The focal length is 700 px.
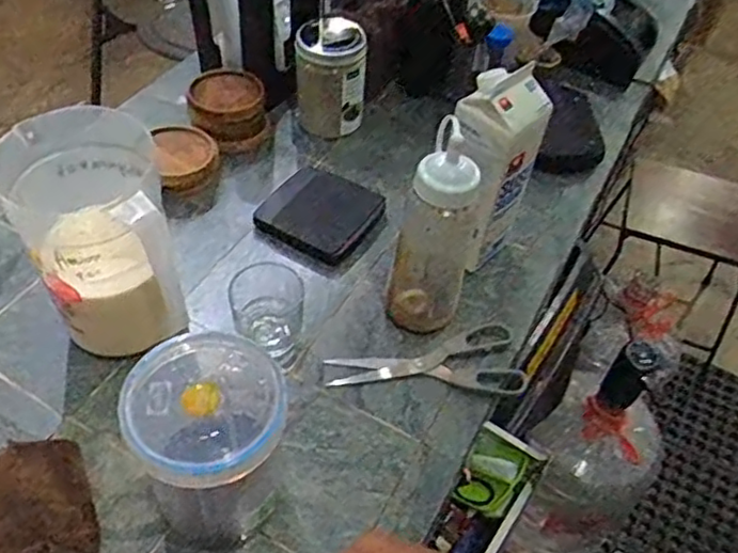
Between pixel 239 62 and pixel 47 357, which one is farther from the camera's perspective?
pixel 239 62

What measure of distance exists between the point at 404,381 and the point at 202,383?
258mm

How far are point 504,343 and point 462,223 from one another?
0.174 m

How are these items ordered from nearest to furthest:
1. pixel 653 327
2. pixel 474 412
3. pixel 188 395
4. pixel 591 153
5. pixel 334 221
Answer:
pixel 188 395 < pixel 474 412 < pixel 334 221 < pixel 591 153 < pixel 653 327

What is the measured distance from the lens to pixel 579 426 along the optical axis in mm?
1323

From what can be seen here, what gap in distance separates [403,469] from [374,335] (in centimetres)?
15.6

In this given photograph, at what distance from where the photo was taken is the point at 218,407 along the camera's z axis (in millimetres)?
496

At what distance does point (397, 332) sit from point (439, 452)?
0.137 metres

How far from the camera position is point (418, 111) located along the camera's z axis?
1041 mm

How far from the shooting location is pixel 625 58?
1055 millimetres

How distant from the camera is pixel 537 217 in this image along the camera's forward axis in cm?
85.9

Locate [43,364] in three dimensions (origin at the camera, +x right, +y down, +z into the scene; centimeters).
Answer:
(-32.6, 8.8, 69.6)

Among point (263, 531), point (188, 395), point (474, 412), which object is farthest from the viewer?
point (474, 412)

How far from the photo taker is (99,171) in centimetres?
65.1

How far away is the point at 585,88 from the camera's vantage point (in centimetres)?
112.4

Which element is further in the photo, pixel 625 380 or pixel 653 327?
pixel 653 327

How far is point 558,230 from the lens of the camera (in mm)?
902

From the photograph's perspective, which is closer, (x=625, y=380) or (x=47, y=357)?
(x=47, y=357)

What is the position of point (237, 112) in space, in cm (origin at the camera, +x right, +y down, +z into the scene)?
(-16.9, -21.1, 89.7)

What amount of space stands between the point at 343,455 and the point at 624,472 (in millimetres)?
867

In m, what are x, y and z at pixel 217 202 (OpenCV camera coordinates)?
(-0.191, -0.094, 0.878)

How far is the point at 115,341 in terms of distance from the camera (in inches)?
26.31

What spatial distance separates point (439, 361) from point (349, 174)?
29.0cm
